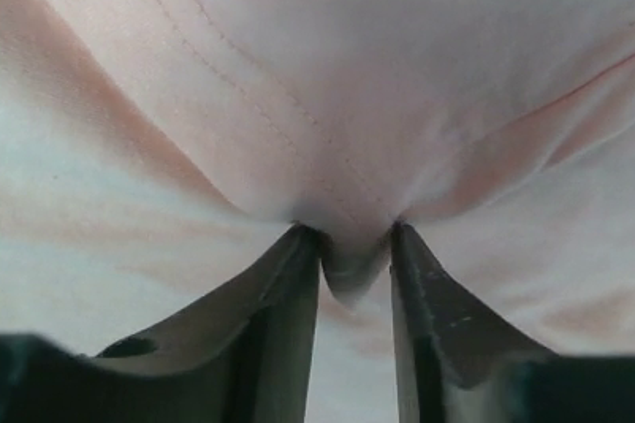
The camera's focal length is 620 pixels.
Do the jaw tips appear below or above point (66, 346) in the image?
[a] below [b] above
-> b
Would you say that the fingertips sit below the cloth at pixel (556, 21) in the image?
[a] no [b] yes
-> b
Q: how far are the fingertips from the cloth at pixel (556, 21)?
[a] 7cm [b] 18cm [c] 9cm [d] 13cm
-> a
